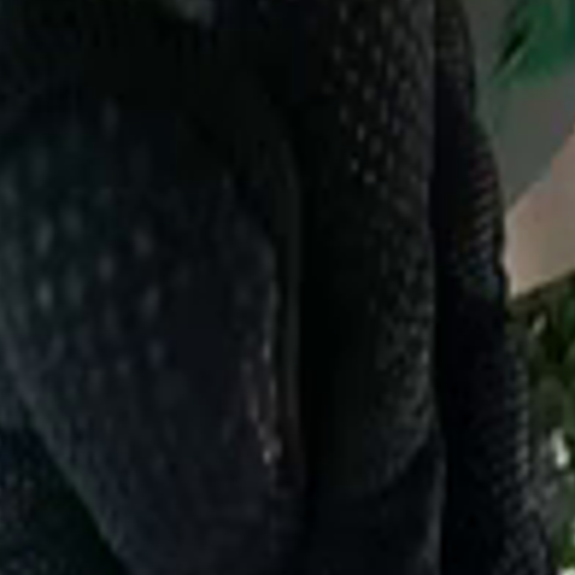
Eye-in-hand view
Q1. Taking 500 centimetres as the threshold, is the point at <566, 472> beyond it from the camera? Reply YES or NO.
A1. NO

Q2. The point at <560, 325> — depth, in centimeters? No need to be exact. Say it as you would aloud.
A2. Two hundred eighty-three centimetres

Q3. Where along the depth axis is the point at <572, 425>, counting from the camera, in centimeters? No need to be exact. Say it as you would aloud.
A3. Two hundred seventy-six centimetres

Q4. If you stretched a string from the point at <572, 425> straight to the point at <560, 325>, how long would it be, in centimeters? No need to be exact. Say it as you would aloud.
A4. Twenty-four centimetres

